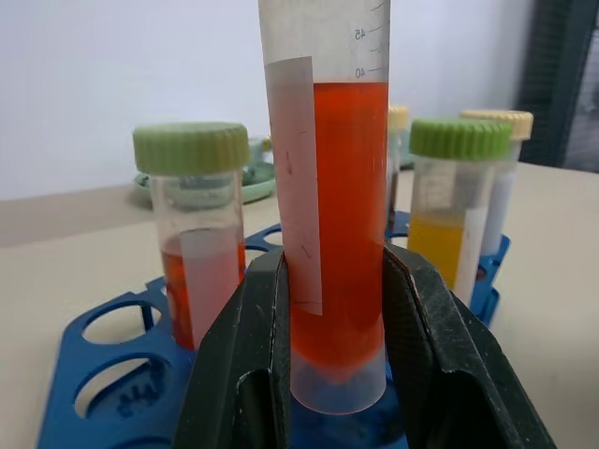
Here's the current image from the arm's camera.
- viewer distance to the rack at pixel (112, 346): 13.2 cm.
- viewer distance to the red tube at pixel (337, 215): 8.0 cm.
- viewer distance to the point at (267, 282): 8.0 cm.
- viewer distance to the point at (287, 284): 9.0 cm.
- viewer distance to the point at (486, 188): 13.2 cm.
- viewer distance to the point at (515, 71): 104.8 cm.
